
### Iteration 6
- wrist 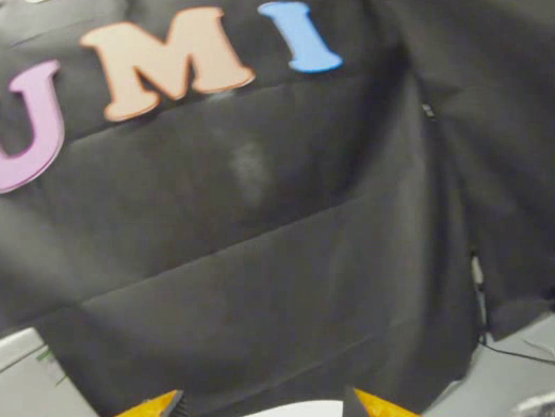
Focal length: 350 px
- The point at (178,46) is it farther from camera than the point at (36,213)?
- Yes.
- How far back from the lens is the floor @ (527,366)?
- The floor @ (527,366) sits 636 millimetres from the camera.
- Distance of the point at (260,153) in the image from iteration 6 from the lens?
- The camera sees the point at (260,153) in the image from iteration 6 at a depth of 747 millimetres.

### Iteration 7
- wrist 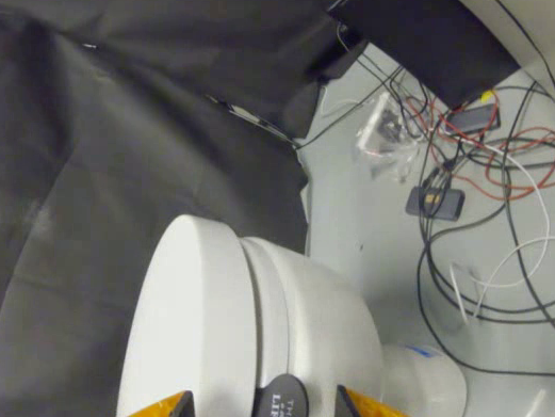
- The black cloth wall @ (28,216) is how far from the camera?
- In camera coordinates, the black cloth wall @ (28,216) has a depth of 600 millimetres.

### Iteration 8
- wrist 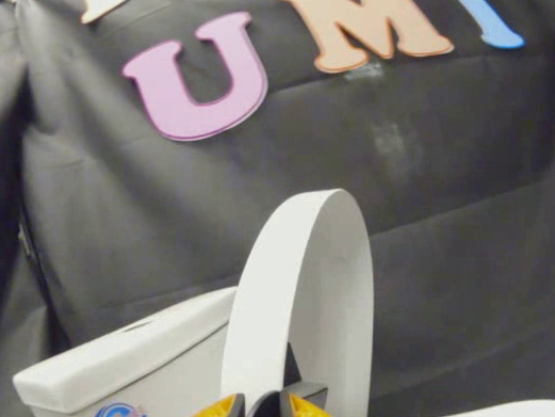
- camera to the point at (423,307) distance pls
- The camera is separated from the point at (423,307) by 623 millimetres.
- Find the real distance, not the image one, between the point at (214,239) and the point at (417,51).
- The distance separating the point at (214,239) and the point at (417,51) is roughly 622 millimetres.
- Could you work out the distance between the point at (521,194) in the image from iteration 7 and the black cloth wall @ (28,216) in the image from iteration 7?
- The distance from the point at (521,194) in the image from iteration 7 to the black cloth wall @ (28,216) in the image from iteration 7 is 859 millimetres.
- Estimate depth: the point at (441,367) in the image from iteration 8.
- The point at (441,367) in the image from iteration 8 sits 605 millimetres from the camera.

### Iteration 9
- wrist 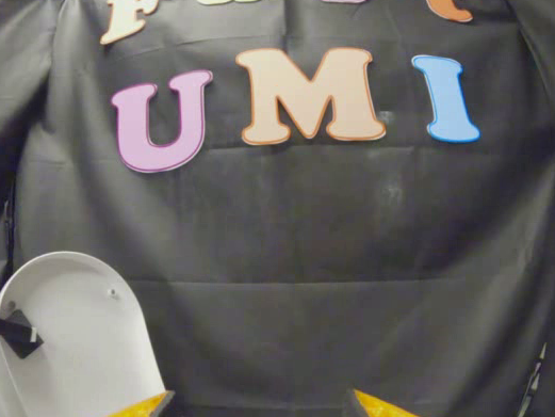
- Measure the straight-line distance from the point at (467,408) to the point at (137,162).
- In the real scene, the point at (467,408) and the point at (137,162) are separated by 1160 millimetres, point to point.
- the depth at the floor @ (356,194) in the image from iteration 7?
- Looking through the camera, the floor @ (356,194) in the image from iteration 7 is about 718 millimetres away.
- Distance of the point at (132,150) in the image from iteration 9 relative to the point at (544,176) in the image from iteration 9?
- The distance separating the point at (544,176) in the image from iteration 9 and the point at (132,150) in the image from iteration 9 is roughly 1119 millimetres.
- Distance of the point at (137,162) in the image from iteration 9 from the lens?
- Looking through the camera, the point at (137,162) in the image from iteration 9 is about 865 millimetres away.
